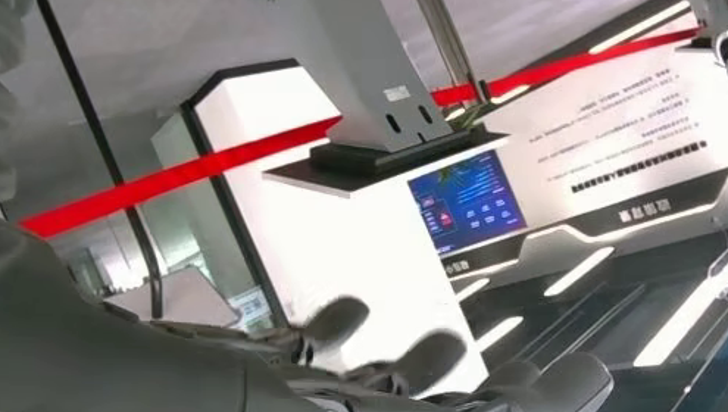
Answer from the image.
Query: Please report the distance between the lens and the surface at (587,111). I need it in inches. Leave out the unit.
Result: 246.9
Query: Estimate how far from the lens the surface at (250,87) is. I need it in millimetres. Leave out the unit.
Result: 3663
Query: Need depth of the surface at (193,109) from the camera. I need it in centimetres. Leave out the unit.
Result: 386.2
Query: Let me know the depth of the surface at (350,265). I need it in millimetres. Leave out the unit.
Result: 3594
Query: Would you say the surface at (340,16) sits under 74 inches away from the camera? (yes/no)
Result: Yes
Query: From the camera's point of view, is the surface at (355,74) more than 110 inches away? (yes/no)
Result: No
